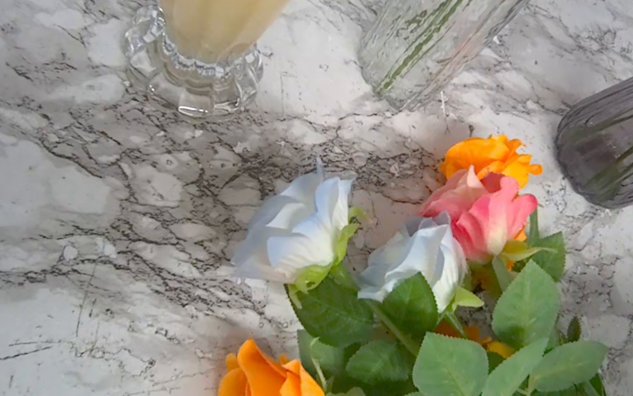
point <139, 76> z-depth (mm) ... 341
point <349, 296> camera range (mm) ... 305
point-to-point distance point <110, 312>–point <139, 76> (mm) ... 139
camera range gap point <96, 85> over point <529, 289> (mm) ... 77
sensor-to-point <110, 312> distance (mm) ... 292
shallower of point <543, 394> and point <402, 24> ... point <543, 394>
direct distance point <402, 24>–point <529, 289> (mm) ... 202
